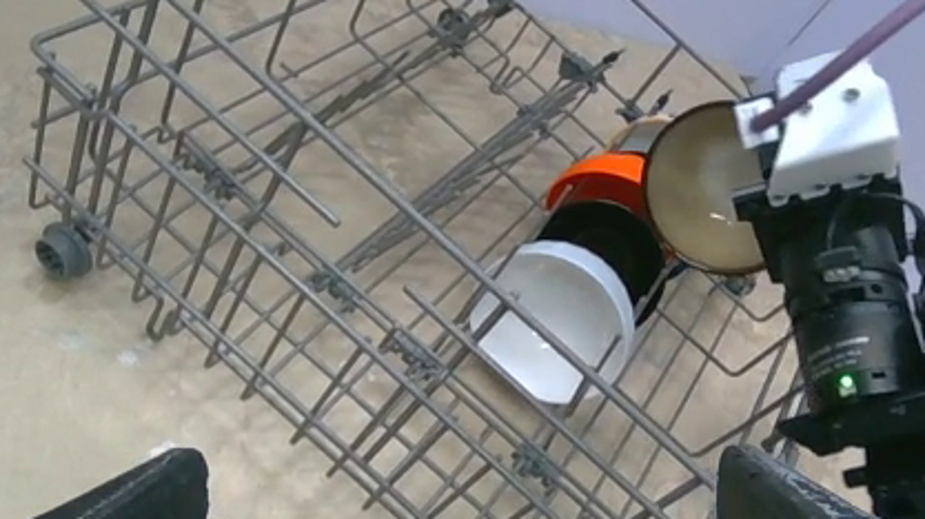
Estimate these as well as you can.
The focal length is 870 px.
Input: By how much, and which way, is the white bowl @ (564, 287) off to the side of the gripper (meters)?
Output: right by 0.049
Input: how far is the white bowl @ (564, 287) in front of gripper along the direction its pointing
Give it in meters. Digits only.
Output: 0.331
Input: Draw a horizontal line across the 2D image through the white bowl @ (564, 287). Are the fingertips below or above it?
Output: below
